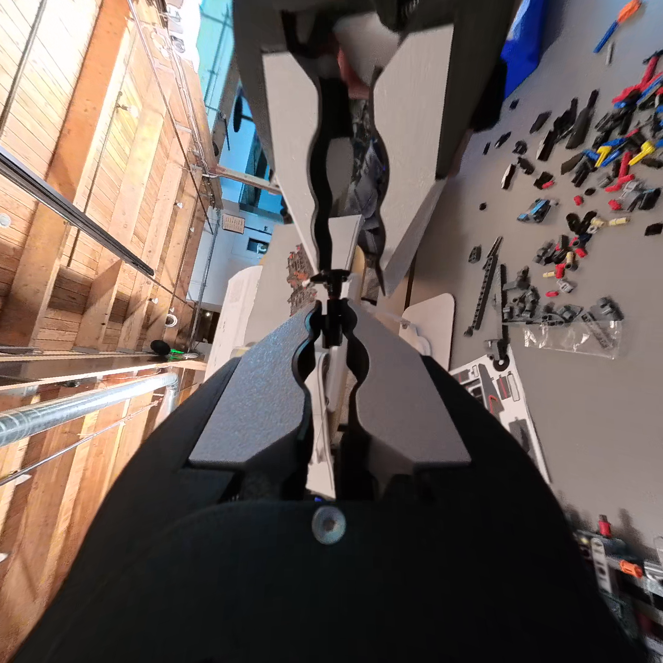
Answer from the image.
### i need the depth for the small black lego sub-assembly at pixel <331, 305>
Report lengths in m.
0.14 meters

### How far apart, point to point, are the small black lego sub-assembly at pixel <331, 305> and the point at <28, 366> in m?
3.22 meters

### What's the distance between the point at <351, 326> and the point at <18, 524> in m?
5.65 meters

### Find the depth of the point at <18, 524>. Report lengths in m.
3.44 meters

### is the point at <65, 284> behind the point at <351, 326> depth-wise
yes

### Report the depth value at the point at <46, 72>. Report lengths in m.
2.64 meters

